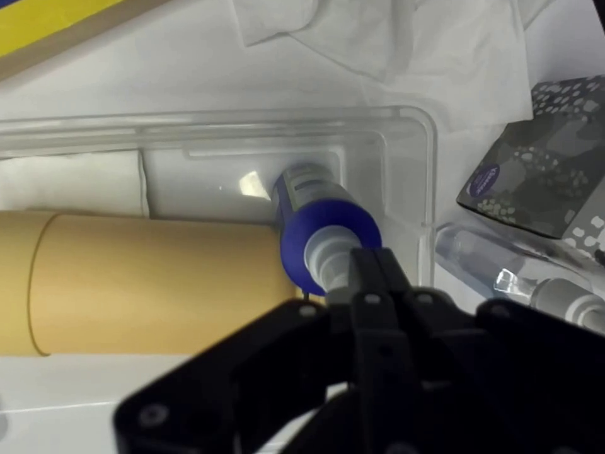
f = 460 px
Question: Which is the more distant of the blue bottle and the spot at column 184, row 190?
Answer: spot at column 184, row 190

